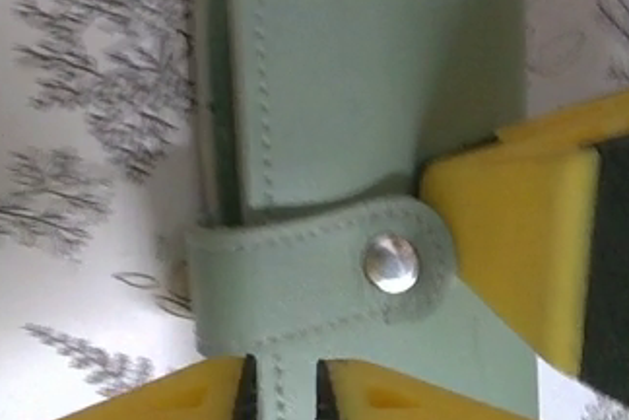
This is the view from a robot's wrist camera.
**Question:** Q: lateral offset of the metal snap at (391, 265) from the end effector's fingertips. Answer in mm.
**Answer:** 19 millimetres right, roughly.

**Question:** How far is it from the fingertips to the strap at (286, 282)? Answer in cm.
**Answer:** The fingertips are 3.3 centimetres from the strap at (286, 282).

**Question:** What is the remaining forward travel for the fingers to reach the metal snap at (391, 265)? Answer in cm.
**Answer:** The metal snap at (391, 265) is 3.8 centimetres ahead.

